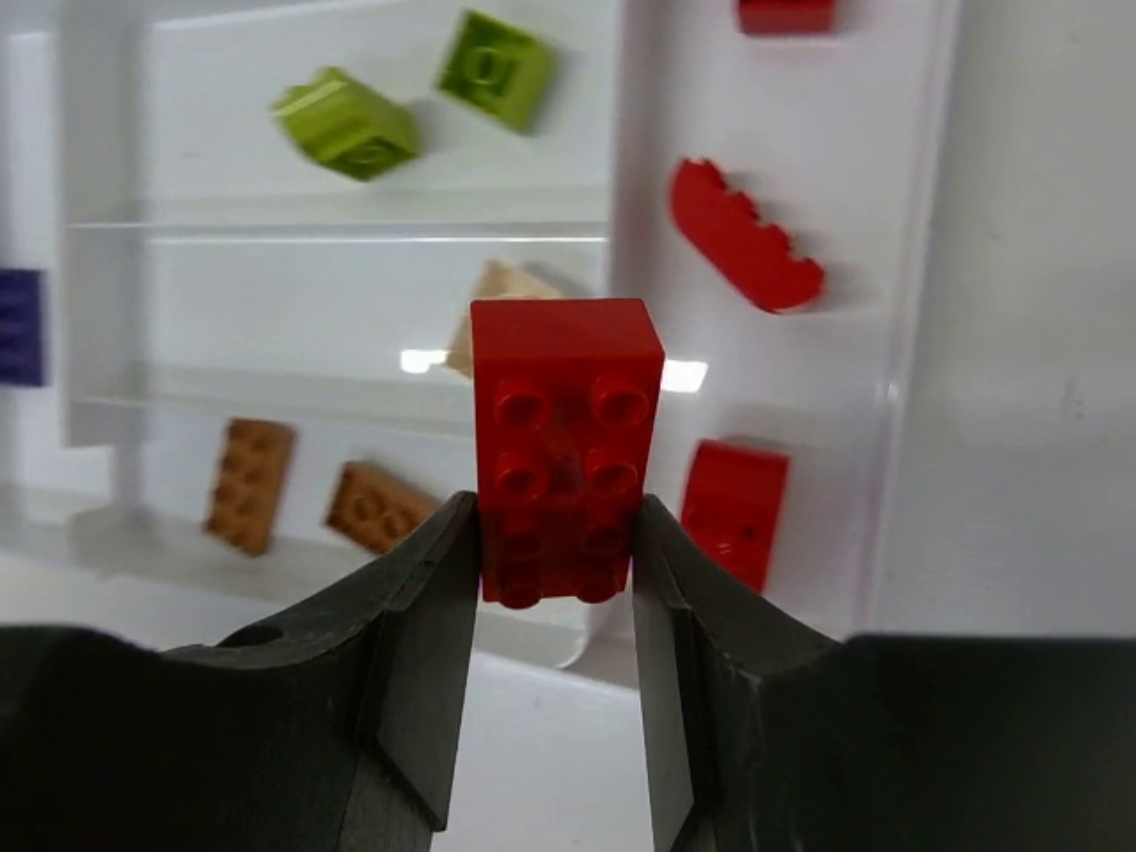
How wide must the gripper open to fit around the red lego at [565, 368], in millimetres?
30 mm.
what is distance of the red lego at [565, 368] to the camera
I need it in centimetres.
11.3 cm.
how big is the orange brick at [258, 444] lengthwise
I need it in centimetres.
6.2 cm.
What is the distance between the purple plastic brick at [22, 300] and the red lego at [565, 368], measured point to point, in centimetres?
39.5 cm.
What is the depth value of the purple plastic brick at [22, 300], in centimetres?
36.7 cm.
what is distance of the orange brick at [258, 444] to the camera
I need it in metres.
0.320 m.
